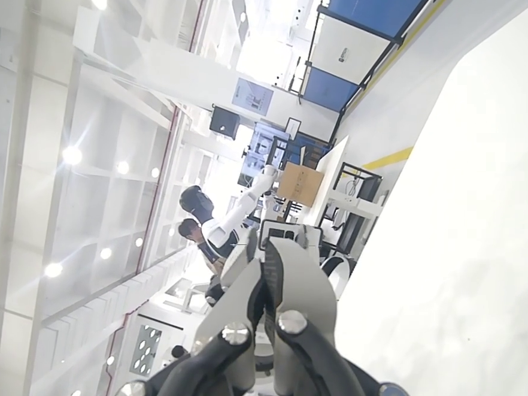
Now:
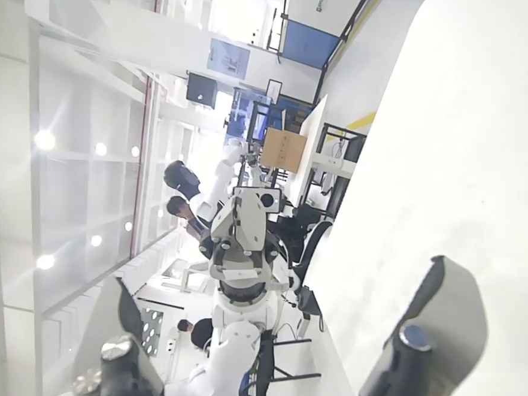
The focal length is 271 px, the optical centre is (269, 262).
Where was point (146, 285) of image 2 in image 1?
[148, 302]
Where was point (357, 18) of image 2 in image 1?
[376, 70]
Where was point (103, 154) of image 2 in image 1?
[125, 173]
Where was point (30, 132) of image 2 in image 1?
[59, 147]
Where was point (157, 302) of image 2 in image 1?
[157, 320]
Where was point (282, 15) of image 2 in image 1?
[306, 63]
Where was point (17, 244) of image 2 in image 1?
[28, 251]
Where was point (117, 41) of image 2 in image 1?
[152, 74]
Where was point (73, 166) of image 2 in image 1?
[94, 181]
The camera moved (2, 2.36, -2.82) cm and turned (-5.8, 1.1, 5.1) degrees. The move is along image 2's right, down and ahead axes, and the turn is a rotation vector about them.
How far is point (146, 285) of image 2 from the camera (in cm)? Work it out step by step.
Same point in image 1: (148, 302)
Lens distortion: small
Corrected for the turn = (148, 302) rotated by (5.8, -1.1, -5.1) degrees = (146, 285)
Parallax in x = 146 - 146 = 0 px, too small to triangulate
Estimated depth ≈ 582.0 cm
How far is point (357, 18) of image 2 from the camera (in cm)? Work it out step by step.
Same point in image 1: (376, 70)
Lens distortion: small
Corrected for the turn = (376, 70) rotated by (5.8, -1.1, -5.1) degrees = (359, 18)
Parallax in x = 359 - 357 = 2 px, too small to triangulate
Estimated depth ≈ 364.2 cm
